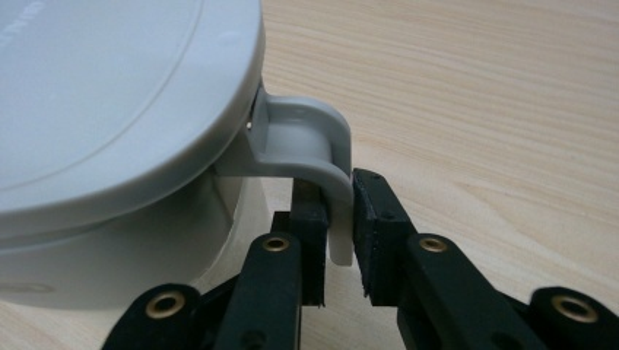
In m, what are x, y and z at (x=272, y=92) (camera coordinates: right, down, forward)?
(-0.026, -0.058, 0.223)

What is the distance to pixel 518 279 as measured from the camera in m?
0.144

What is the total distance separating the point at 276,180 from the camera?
0.588 feet

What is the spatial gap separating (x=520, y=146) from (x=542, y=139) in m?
0.016

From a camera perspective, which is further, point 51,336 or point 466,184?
point 466,184

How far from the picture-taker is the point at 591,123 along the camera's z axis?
0.647 ft

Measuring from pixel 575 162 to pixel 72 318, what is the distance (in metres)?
0.270

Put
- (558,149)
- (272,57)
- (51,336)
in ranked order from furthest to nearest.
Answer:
(272,57)
(558,149)
(51,336)

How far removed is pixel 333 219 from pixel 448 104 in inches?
6.14

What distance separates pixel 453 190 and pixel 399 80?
0.093 meters

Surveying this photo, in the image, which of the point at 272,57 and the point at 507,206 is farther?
the point at 272,57

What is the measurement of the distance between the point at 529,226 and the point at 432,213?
0.155 feet

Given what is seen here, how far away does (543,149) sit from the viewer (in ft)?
0.612

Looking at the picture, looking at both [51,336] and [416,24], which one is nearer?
[51,336]

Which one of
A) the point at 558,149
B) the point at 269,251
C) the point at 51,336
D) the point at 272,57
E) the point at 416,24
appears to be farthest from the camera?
the point at 416,24

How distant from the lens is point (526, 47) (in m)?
0.245

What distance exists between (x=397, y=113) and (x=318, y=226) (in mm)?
152

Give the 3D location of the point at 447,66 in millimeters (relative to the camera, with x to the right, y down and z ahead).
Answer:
(103, -81, 234)

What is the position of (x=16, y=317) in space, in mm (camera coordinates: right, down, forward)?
(-129, 63, 140)

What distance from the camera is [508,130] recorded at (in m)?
0.196

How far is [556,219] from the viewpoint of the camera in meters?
0.160

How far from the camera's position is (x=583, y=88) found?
21.6 centimetres

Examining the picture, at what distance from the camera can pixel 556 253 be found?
0.150 meters
